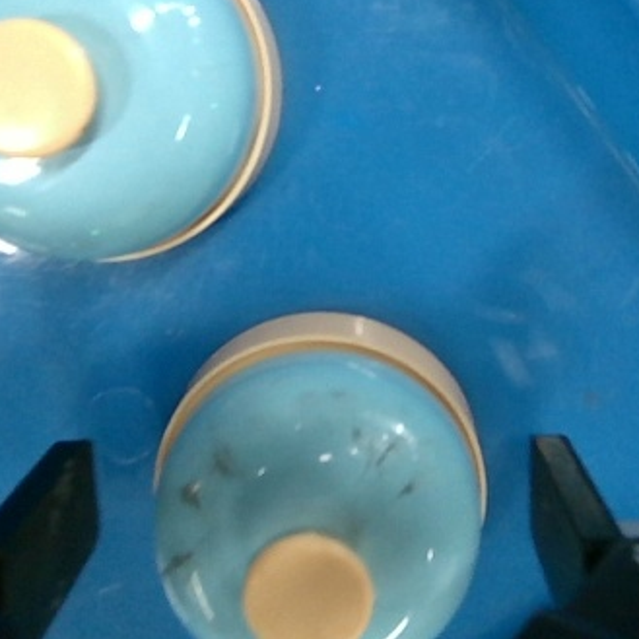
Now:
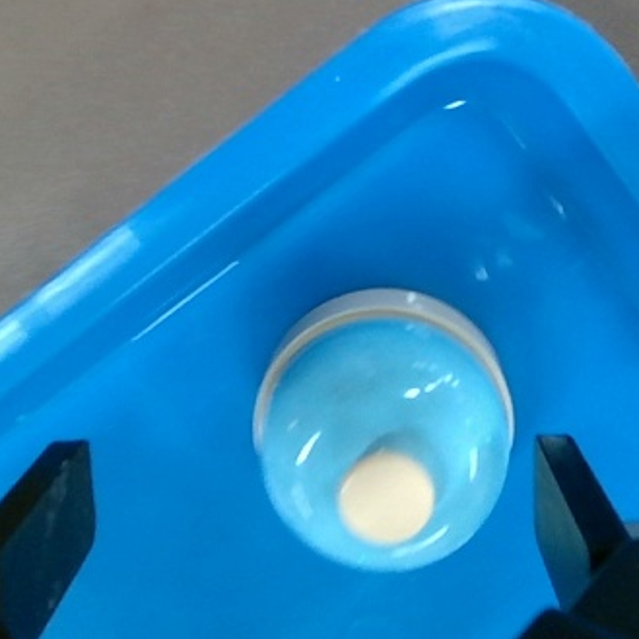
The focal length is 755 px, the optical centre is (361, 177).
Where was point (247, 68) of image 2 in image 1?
out of view
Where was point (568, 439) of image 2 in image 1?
on the gripper
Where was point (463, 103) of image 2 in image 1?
out of view
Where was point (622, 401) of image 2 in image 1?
[438, 74]
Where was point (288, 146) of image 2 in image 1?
out of view
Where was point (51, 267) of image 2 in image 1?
out of view
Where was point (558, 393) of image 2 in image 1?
[352, 64]
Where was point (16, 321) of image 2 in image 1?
out of view
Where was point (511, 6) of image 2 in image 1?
out of view
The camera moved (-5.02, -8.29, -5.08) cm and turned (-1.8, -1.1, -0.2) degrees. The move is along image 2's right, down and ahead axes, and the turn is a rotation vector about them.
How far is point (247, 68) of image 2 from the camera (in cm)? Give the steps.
Match in image 1: out of view, so can't triangulate
Depth by eye ≈ 18.9 cm
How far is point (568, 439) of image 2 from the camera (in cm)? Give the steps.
Match in image 1: it moves with the camera, so can't triangulate
Depth by eye ≈ 14.4 cm
